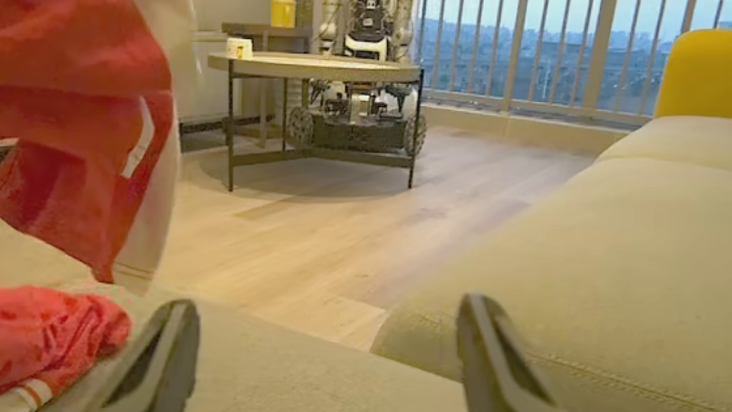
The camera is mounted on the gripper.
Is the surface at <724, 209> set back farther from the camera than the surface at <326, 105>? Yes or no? No.
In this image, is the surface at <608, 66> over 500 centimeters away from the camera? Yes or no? No.
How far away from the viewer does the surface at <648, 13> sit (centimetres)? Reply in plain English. The depth is 351 centimeters.
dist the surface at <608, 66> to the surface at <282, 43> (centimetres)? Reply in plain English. Around 177 centimeters.
